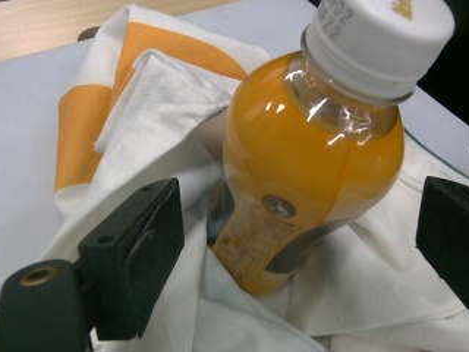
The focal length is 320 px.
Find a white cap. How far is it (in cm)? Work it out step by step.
Location: (375, 40)
Edge pixels: (307, 49), (440, 49)
Apparent size = 440 - 307 = 133 px
Physical size: about 3.0 cm
Depth = focal length * physical size / apparent size = 320 * 3.0 / 133 = 7.2 cm
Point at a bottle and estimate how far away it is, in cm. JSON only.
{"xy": [314, 144], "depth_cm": 8.5}
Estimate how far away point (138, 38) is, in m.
0.174
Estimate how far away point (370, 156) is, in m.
0.087
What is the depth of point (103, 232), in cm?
6.8
